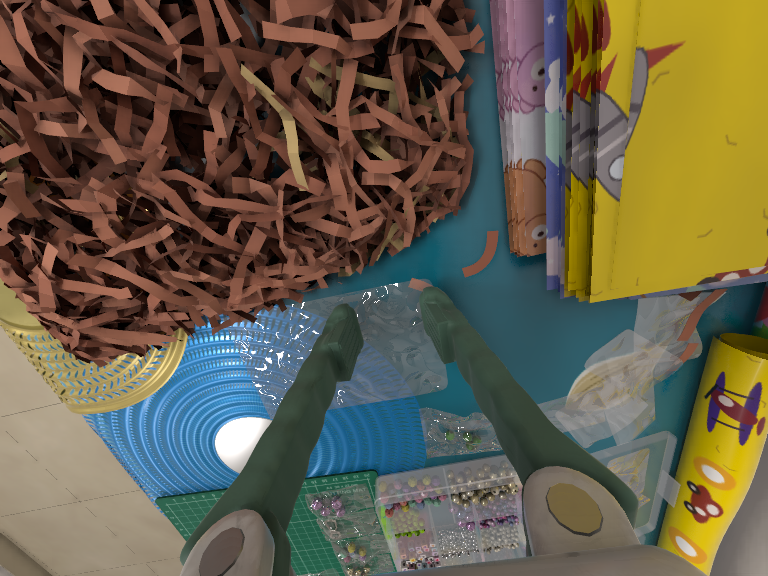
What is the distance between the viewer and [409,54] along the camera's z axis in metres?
0.118

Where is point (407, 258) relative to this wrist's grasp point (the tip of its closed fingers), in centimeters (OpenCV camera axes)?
(1.1, -3.9, 0.3)

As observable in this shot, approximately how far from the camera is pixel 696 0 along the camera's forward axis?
0.308 feet

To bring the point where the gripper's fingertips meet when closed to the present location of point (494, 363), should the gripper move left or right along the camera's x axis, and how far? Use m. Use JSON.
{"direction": "right", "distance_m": 0.037}

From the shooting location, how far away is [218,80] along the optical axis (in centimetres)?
11.6

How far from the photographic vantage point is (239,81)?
0.102 meters

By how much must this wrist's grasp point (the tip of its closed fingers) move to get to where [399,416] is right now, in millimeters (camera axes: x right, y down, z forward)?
(9, 87, 53)

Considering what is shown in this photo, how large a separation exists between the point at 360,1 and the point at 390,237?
0.319 ft

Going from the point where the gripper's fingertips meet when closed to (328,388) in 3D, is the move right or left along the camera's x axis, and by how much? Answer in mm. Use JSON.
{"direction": "left", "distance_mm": 30}

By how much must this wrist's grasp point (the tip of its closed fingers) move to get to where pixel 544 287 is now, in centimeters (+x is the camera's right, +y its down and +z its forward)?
(10.5, -2.0, 1.0)

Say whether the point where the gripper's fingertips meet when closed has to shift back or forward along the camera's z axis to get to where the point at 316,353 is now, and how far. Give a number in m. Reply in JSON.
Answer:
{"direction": "back", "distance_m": 0.039}

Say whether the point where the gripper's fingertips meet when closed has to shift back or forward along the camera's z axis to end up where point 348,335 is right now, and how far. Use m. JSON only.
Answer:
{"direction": "back", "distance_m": 0.020}

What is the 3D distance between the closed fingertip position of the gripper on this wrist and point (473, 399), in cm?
10.9

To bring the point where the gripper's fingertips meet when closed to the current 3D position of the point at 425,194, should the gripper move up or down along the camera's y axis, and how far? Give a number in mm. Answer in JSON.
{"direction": "up", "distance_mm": 71}

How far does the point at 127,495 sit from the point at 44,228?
2059mm

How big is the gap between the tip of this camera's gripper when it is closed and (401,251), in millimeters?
44

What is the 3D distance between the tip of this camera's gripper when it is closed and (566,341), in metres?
0.134

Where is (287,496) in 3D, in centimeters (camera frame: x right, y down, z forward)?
(-3.0, 6.6, 8.6)

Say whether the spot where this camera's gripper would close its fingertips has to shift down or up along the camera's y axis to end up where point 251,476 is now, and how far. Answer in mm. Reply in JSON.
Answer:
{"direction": "down", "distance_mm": 35}

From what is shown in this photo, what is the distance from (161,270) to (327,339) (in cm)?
8.9
